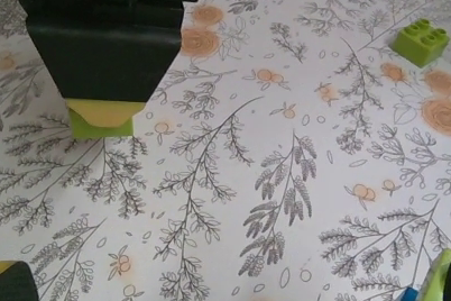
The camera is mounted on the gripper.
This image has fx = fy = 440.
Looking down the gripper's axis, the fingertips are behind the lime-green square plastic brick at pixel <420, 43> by 28 centimetres.
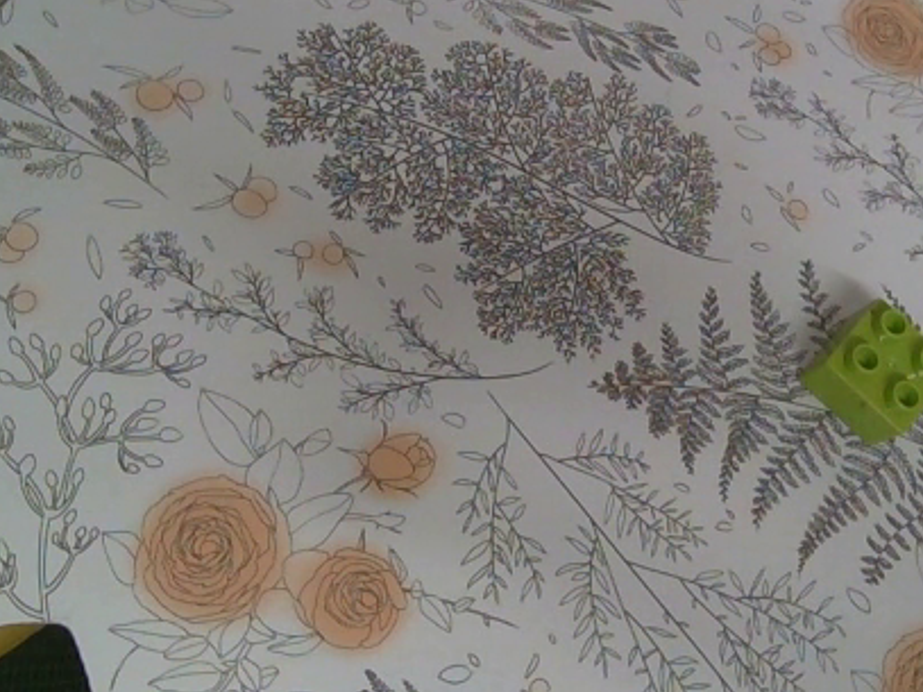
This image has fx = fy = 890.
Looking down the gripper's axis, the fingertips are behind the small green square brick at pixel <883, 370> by 17 centimetres.
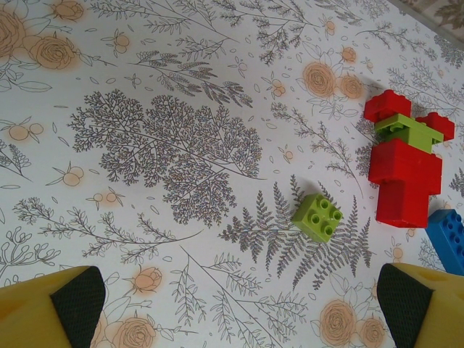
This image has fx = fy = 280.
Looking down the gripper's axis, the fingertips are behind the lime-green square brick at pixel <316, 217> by 13 centimetres.
